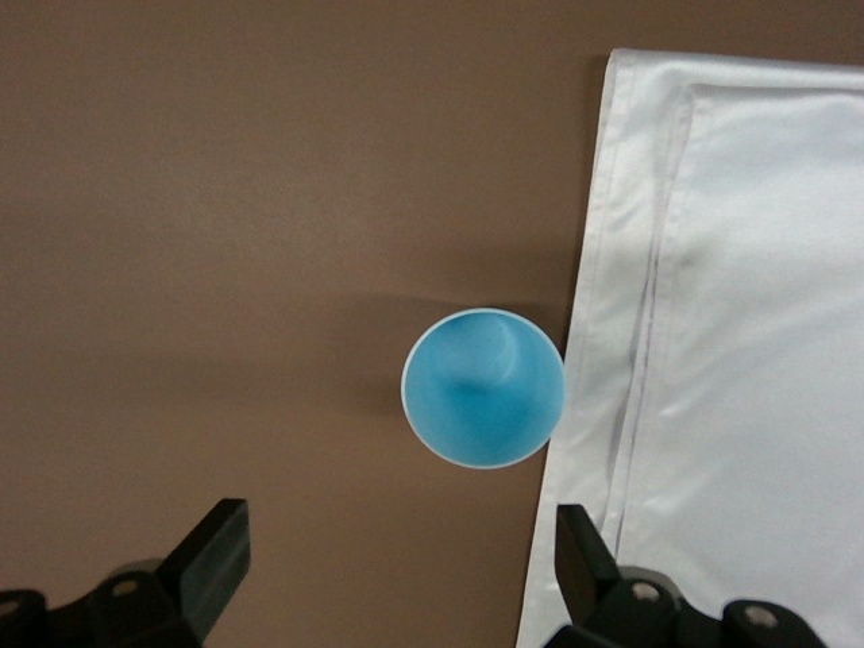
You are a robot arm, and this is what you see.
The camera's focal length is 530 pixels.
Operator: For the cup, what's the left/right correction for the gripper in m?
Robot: Right by 0.039 m
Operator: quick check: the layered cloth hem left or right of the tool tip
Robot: Right
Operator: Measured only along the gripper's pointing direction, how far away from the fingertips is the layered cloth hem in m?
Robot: Approximately 0.157 m
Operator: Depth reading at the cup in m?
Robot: Approximately 0.324 m
